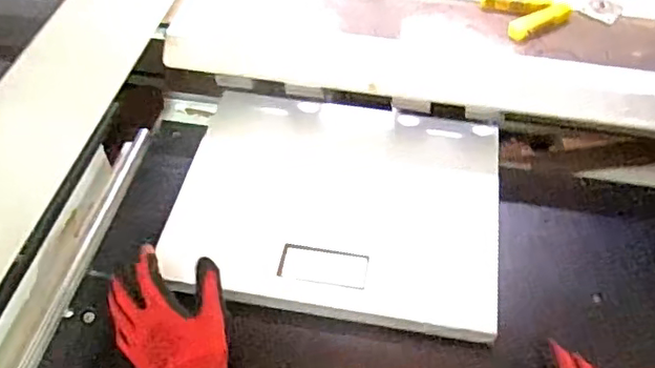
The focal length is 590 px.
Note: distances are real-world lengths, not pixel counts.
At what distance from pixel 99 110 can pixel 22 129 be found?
11.4 centimetres

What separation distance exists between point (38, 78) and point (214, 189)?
0.818 ft

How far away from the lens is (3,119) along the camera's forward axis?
480 mm

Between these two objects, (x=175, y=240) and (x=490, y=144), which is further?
(x=490, y=144)

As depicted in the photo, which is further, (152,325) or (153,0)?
(153,0)

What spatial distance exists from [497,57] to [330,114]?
22.9 cm

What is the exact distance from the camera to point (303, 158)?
0.77 meters

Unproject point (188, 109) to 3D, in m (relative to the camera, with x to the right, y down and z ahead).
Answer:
(-0.274, -0.146, 1.175)

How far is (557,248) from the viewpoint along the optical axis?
70.2cm

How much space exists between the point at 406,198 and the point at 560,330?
0.762 feet

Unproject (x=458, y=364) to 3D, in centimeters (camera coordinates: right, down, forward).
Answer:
(13.8, 19.0, 62.4)

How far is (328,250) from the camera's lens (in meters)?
0.67

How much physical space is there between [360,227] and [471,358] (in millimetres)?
188

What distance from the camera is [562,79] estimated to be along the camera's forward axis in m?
0.72

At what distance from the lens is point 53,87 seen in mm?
542

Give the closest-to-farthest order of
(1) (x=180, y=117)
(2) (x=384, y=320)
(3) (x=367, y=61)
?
(2) (x=384, y=320) < (3) (x=367, y=61) < (1) (x=180, y=117)

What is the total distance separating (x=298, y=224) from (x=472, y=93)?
0.891ft

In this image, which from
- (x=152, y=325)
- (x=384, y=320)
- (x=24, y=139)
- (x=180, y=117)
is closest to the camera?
(x=24, y=139)

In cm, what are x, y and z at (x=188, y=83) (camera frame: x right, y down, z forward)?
(-27.9, -20.1, 119.7)

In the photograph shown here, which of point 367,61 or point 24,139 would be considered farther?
point 367,61

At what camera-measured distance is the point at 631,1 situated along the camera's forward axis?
78.3 centimetres

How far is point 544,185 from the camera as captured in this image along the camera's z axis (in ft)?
3.45

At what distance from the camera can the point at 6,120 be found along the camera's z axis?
48.5 cm
